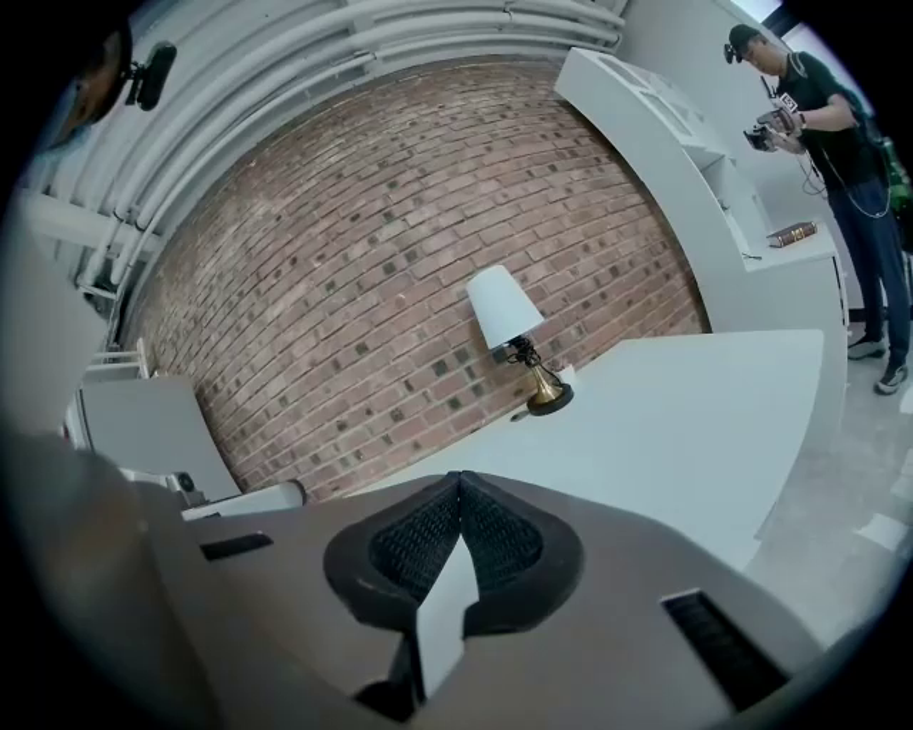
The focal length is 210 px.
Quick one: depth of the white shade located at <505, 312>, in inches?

19.0 inches

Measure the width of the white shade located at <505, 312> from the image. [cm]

12.8 centimeters

